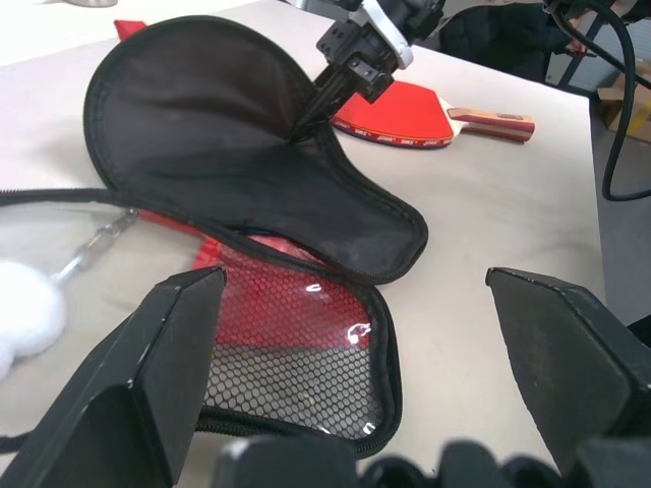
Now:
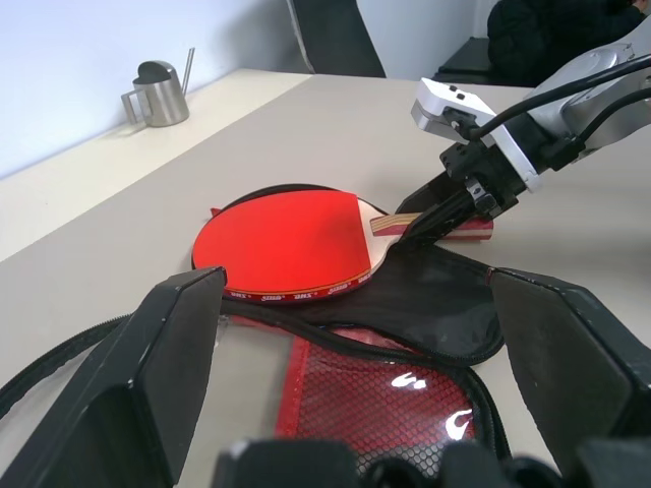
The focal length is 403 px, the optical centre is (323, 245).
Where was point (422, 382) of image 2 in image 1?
[328, 294]
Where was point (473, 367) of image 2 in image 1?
[378, 286]
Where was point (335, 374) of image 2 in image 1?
[243, 275]
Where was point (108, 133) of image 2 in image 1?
out of view
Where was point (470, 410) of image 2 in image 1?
[369, 323]
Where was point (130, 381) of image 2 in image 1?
on the gripper
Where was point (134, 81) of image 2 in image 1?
out of view
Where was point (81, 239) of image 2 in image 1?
out of view
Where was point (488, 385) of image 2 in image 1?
[389, 305]
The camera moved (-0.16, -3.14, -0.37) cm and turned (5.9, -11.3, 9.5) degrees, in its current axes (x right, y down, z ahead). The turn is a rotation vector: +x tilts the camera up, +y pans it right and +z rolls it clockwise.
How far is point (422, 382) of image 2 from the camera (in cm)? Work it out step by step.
Same point in image 1: (328, 294)
Lens distortion: small
Corrected for the turn = (328, 294) rotated by (-5.9, 11.3, -9.5) degrees = (421, 330)
Shift in y = 330 - 382 = -52 px
Pixels from centre = 330 - 245 = 85 px
Depth = (focal length * move down - pixels from centre * move ahead) / shift = (403 * (-3.14) - 85 * (-0.37)) / (-52) = (-1265.42 - (-31.45)) / (-52) = -1233.97 / (-52) = 23.7 cm
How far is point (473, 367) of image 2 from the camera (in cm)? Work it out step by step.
Same point in image 1: (378, 286)
Lens distortion: small
Corrected for the turn = (378, 286) rotated by (-5.9, 11.3, -9.5) degrees = (474, 314)
Shift in y = 314 - 367 = -53 px
Pixels from centre = 314 - 245 = 69 px
Depth = (focal length * move down - pixels from centre * move ahead) / shift = (403 * (-3.14) - 69 * (-0.37)) / (-53) = (-1265.42 - (-25.53)) / (-53) = -1239.89 / (-53) = 23.4 cm
